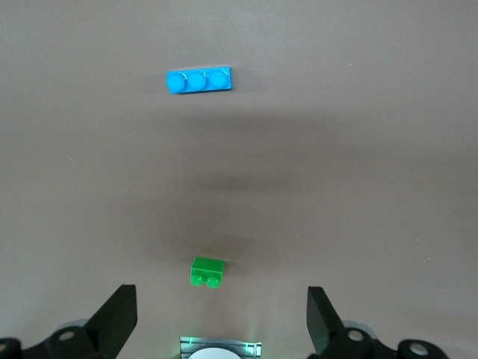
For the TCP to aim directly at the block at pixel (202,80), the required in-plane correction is 4.8 cm left and 18.9 cm up.
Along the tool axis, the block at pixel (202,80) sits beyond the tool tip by 27.8 cm.
